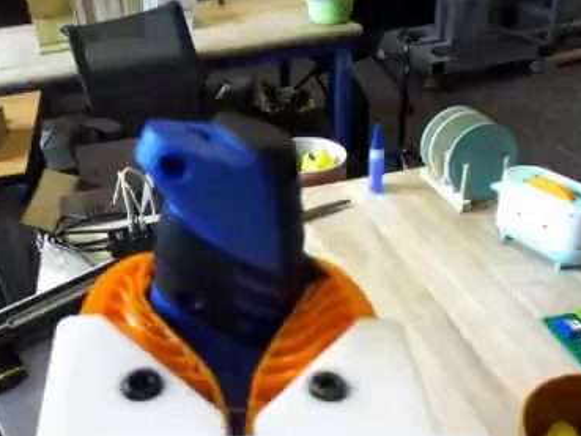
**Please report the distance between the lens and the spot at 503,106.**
309 centimeters.

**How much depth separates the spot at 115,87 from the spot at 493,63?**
172 centimeters.

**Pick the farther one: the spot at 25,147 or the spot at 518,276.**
The spot at 25,147.

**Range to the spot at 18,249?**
117 centimeters.

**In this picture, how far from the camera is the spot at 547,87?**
327 centimeters.

